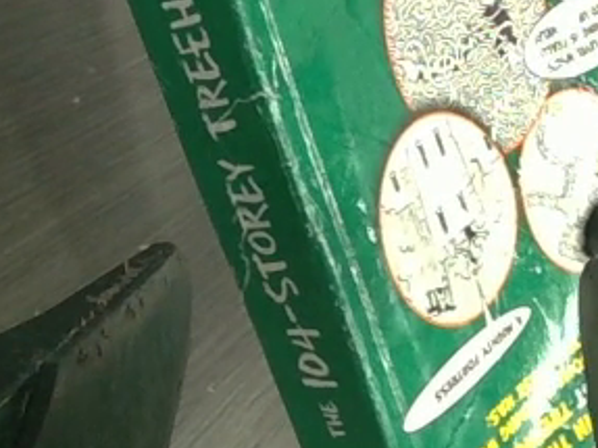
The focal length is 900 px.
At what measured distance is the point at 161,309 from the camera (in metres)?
0.135

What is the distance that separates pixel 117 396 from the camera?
11.5 cm

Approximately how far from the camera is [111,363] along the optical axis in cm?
11.2

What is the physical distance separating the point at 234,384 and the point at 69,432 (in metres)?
0.214

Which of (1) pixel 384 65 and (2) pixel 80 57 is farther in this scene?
(2) pixel 80 57

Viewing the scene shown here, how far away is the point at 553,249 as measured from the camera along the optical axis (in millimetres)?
200

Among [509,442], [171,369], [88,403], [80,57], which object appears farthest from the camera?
[80,57]

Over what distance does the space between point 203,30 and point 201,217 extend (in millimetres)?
158

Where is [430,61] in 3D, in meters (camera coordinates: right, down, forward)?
(0.026, -0.032, 0.176)

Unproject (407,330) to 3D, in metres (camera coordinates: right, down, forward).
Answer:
(0.021, 0.020, 0.172)

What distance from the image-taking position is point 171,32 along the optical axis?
15.5cm

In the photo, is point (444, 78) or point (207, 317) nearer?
point (444, 78)

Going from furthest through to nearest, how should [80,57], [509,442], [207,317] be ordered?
[207,317] > [80,57] > [509,442]

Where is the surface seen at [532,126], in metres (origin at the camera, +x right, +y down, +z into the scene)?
(0.052, -0.022, 0.195)

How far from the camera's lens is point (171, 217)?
293 mm

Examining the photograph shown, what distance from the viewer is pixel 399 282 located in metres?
0.171

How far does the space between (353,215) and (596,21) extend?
9.0 centimetres

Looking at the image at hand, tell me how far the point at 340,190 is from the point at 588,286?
0.156 feet

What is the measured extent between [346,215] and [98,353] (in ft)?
0.215

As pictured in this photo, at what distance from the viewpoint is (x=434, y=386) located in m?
0.177

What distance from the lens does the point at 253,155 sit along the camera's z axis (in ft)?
0.516

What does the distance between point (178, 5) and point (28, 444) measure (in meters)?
0.086

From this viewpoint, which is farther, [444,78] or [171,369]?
[444,78]
